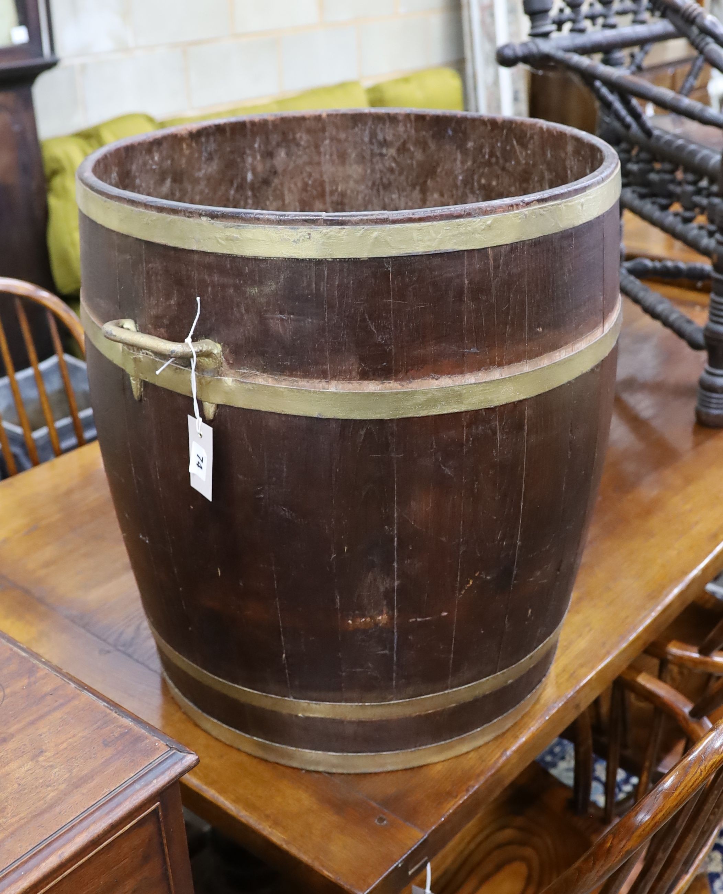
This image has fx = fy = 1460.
What's the z-distance of the white auction tag @ (200,457) from the camera? (in mm) Number only. 1221
How far away from the viewer does the brass band on barrel @ (344,235) sit? (in mm) Number only. 1127
What's the z-distance of the white string @ (191,365) from the camera? (in mm) Number only. 1186
